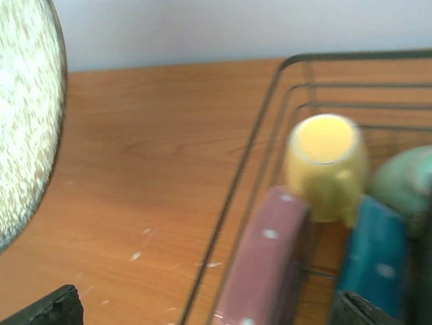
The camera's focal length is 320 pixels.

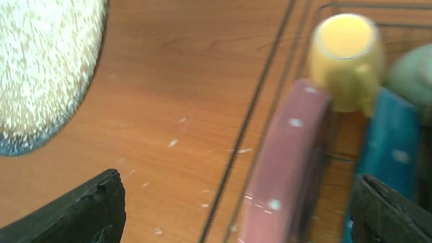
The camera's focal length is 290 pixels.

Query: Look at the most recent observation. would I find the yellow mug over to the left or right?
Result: right
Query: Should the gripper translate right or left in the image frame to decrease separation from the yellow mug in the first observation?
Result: right
